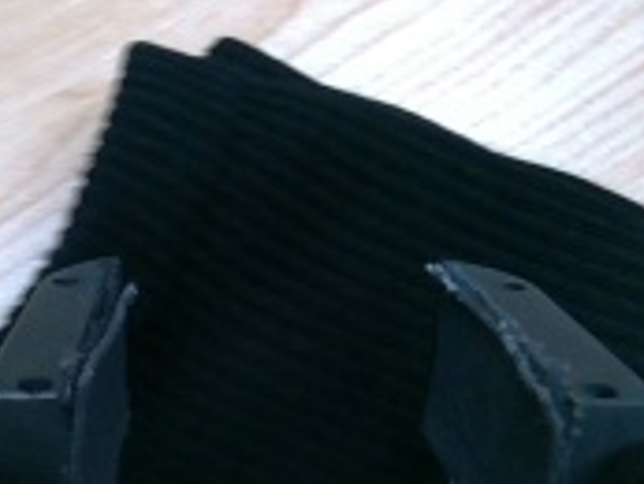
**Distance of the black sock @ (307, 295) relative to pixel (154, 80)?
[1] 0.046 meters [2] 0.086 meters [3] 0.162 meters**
[1] 0.046 meters

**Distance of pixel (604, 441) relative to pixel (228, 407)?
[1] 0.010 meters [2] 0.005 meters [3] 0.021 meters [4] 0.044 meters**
[4] 0.044 meters

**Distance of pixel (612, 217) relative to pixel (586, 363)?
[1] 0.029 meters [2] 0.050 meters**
[2] 0.050 meters

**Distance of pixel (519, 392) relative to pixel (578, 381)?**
0.006 meters

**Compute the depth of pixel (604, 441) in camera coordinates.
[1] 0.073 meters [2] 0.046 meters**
[1] 0.073 meters

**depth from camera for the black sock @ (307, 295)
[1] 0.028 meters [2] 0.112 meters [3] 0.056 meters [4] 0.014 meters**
[2] 0.112 meters

